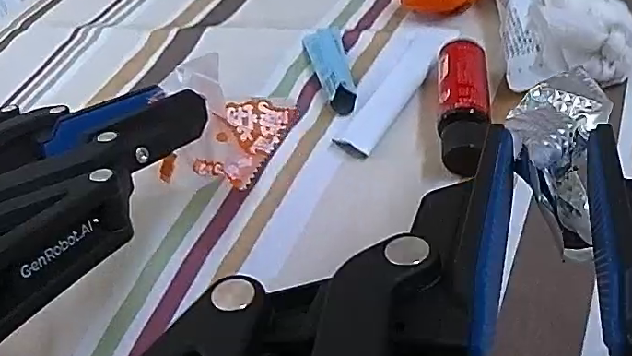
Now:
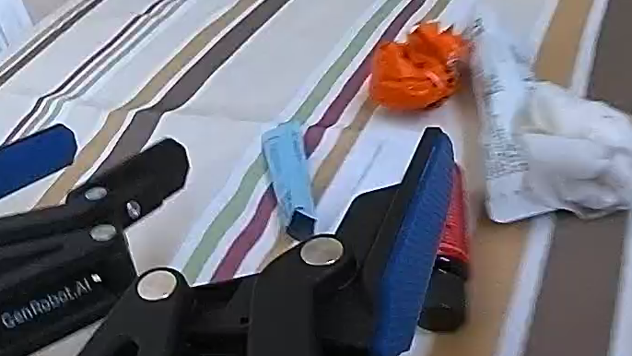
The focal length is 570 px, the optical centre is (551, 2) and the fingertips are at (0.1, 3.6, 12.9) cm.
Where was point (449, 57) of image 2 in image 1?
out of view
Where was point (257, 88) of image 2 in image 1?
[294, 5]
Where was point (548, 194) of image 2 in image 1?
[557, 65]
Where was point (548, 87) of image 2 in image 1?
out of view
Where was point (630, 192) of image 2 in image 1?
[625, 66]
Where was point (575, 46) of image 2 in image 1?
out of view
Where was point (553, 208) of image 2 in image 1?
[561, 75]
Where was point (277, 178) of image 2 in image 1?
[320, 67]
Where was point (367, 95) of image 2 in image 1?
[398, 4]
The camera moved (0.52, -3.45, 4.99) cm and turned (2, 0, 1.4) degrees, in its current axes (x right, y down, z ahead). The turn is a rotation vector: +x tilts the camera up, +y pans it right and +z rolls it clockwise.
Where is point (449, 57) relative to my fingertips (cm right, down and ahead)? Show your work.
In image 1: out of view, so can't triangulate
Estimated depth: about 28.4 cm
Right of the camera = (x - centre x) * depth / focal length = (449 - 551) * 28.4 / 570 = -5.1 cm
Down from the camera = (y - centre y) * depth / focal length = (57 - 2) * 28.4 / 570 = 2.7 cm
Offset = (right, down, depth) - fingertips = (-5.1, 2.7, 28.4) - (0.1, 3.6, 12.9) = (-5.2, -0.9, 15.5) cm
Between the fingers? no
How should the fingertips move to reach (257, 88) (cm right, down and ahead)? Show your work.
In image 1: (294, 5)
Lens distortion: too large to triangulate
Estimated depth: about 31.9 cm
Right of the camera: about -18.4 cm
Down from the camera: about 5.3 cm
Offset = (right, down, depth) - fingertips = (-18.4, 5.3, 31.9) - (0.1, 3.6, 12.9) = (-18.5, 1.7, 19.0) cm
Between the fingers? no
